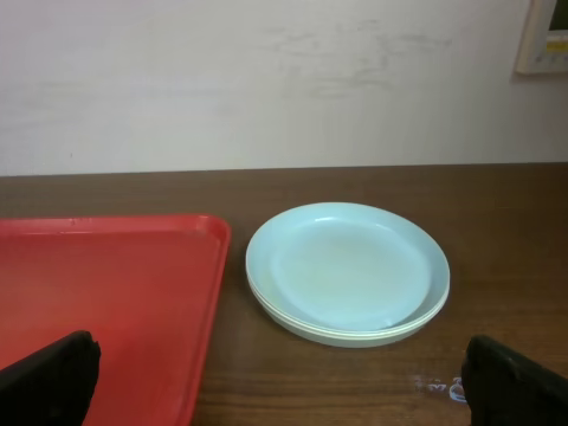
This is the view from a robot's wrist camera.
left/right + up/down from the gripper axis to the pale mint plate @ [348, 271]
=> 6.7 cm right and 13.8 cm down
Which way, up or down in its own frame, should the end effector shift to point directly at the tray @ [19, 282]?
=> Down
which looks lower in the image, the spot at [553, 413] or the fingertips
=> The spot at [553, 413]
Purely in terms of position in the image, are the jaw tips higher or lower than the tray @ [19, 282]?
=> Lower
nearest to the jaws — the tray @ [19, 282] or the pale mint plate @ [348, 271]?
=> The pale mint plate
